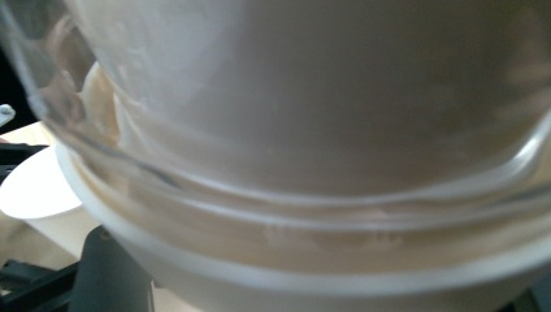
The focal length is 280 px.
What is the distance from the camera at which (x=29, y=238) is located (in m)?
0.249

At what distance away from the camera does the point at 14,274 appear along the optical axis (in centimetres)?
18.6

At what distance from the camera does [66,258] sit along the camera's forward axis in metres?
0.233

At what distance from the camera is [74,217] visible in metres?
0.171

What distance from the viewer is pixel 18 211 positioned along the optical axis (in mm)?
167

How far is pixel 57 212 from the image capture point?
167 mm
